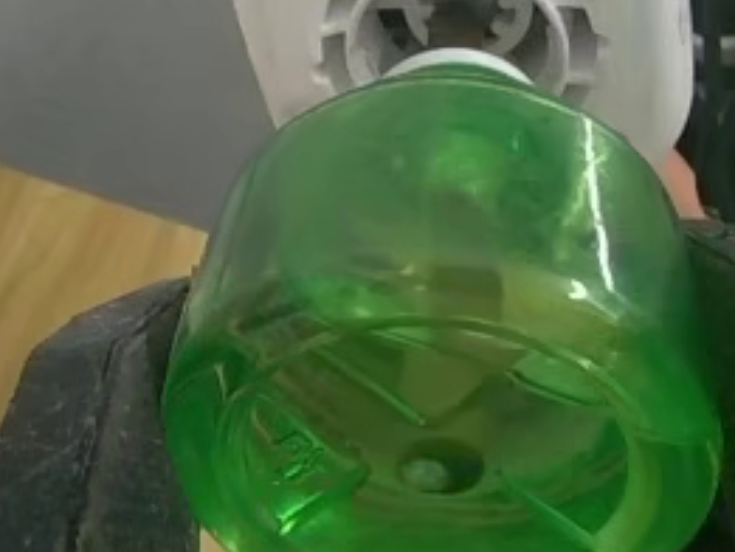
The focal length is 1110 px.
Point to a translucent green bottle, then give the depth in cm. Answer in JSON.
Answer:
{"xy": [440, 370], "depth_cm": 8.7}

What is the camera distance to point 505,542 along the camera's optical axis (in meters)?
0.099

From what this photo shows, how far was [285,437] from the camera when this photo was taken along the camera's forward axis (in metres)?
0.093

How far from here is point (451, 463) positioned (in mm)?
95

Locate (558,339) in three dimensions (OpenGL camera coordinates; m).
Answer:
(0.014, -0.005, -0.082)

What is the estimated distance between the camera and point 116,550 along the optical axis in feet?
0.233

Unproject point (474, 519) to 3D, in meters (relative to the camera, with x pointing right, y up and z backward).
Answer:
(0.009, -0.021, -0.099)

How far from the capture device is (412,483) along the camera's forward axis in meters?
0.097

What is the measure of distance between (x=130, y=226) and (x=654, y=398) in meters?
0.503

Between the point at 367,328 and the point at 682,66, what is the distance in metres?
0.065

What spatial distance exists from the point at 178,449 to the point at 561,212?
1.45 inches

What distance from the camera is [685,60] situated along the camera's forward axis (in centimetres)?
12.8

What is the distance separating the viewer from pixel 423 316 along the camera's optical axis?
82 mm

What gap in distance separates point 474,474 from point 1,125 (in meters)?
0.728

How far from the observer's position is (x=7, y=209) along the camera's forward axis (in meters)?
0.537
